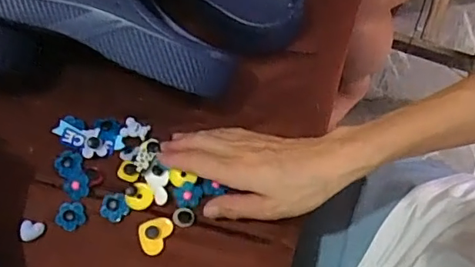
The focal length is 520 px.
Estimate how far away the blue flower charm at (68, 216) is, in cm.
45.5
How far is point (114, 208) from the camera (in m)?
0.456
